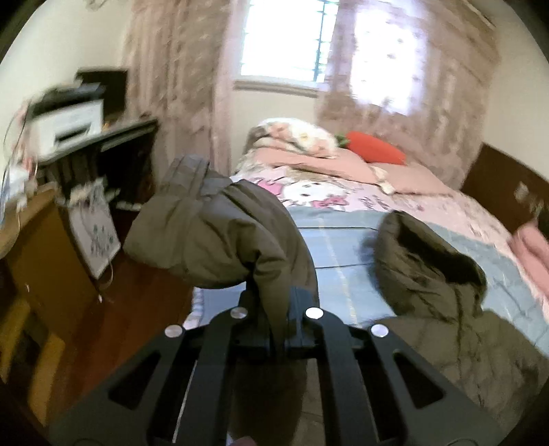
Compute the norm of the vector from the point at column 244, row 54 to the point at column 208, row 49. Give it in m. Answer: 0.325
Compared with the point at column 208, row 49, is the point at column 284, row 91 farther from the camera? Answer: Yes.
whats closer to the camera the point at column 252, row 43 or the point at column 432, row 295 Answer: point at column 432, row 295
